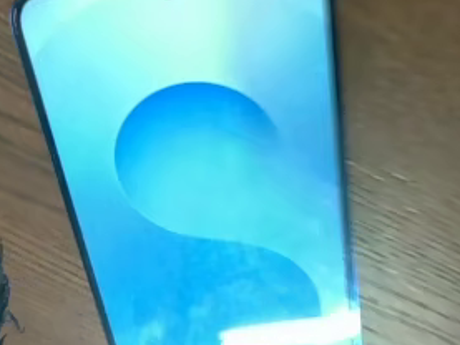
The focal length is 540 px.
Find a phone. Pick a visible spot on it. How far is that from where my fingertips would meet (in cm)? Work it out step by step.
Where the fingertips would meet: pixel (259, 299), depth ≈ 9.5 cm
Phone: pixel (176, 57), depth ≈ 13.3 cm
Forward = object depth − fingertip depth = 13.3 − 9.5 = 3.8 cm
Right of the fingertips ≈ -2.1 cm
Down from the fingertips ≈ -4.6 cm
Straight-line distance = √(forward² + right² + down²) = √(3.8² + (-2.1)² + (-4.6)²) = 6.3 cm
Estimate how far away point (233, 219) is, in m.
0.151
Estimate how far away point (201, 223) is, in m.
0.151
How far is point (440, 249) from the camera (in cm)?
17.1
